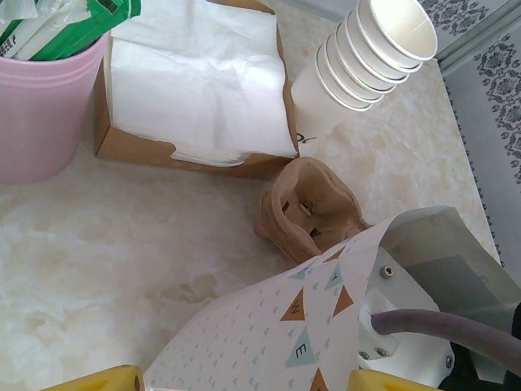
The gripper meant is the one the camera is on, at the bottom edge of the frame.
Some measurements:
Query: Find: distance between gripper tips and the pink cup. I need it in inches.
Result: About 9.5 inches.
